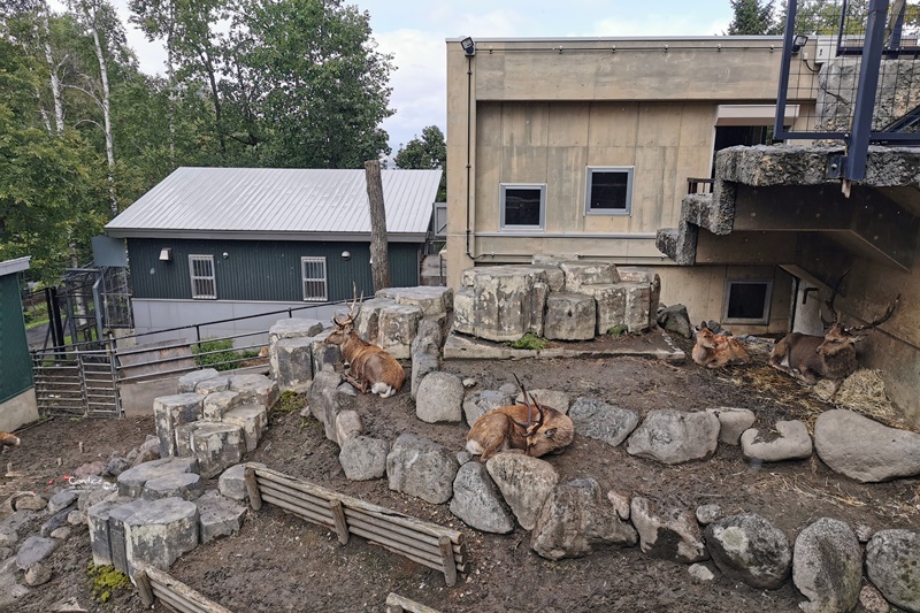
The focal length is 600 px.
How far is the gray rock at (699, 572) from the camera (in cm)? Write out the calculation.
Edges: (687, 569), (714, 577)
Physical size ≈ 24.7 cm
Size in the image = √((714 − 687)² + (577 − 569)²) = 28 px
Distance = focal length × physical size / size in the image = 600 × 24.7 / 28 = 529.3 cm
